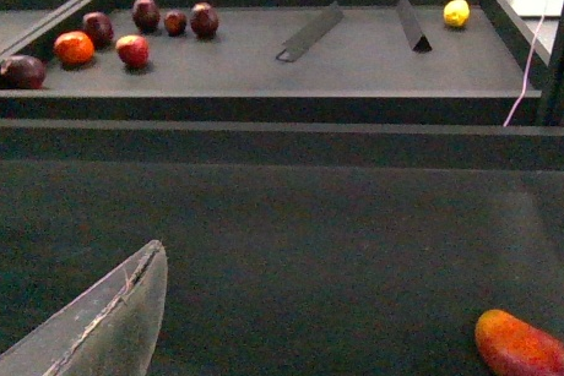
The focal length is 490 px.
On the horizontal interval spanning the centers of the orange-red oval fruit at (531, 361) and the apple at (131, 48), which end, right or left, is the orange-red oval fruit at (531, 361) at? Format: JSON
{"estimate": "right"}
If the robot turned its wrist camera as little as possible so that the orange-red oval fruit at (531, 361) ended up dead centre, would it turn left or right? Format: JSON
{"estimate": "right"}
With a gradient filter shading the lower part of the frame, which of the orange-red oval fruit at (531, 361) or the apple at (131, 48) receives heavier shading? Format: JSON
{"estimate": "the orange-red oval fruit"}
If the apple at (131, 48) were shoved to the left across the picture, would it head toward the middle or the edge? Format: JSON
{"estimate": "the edge"}
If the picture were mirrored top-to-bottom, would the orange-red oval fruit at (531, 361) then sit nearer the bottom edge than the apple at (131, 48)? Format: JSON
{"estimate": "no"}
